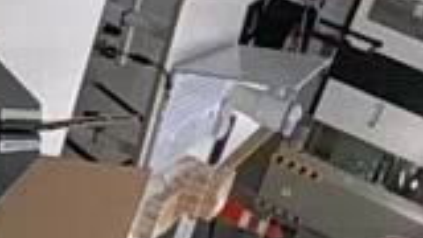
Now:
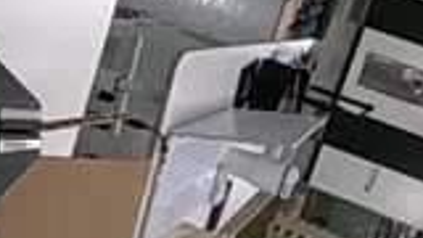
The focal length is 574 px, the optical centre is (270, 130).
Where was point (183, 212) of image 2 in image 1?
[187, 146]
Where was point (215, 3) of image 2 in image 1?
out of view
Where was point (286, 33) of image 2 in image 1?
out of view
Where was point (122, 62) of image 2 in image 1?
out of view
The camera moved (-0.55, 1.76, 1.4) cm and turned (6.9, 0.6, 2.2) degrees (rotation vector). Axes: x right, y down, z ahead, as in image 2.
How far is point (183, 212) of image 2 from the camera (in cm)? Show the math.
In image 1: (187, 146)
Lens distortion: small
Without the rotation = (187, 146) rotated by (-6.9, -0.6, -2.2) degrees = (182, 219)
Shift in y = 219 - 212 = 7 px, too small to triangulate
Depth by eye ≈ 128.0 cm
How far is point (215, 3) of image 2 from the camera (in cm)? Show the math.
In image 1: out of view, so can't triangulate
Depth by eye ≈ 314.8 cm
